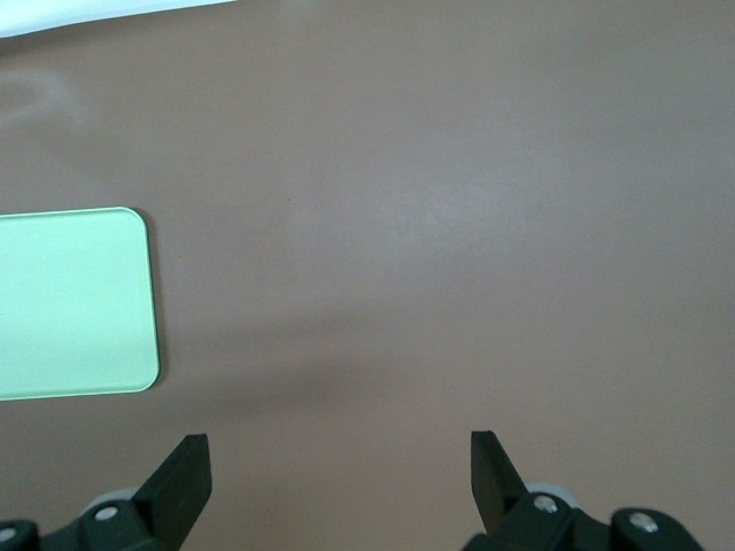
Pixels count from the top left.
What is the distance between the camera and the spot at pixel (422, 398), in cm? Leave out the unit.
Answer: 64.3
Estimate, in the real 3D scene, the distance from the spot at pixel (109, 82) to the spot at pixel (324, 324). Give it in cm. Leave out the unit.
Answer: 46.0
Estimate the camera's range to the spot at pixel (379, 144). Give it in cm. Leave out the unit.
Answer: 62.5
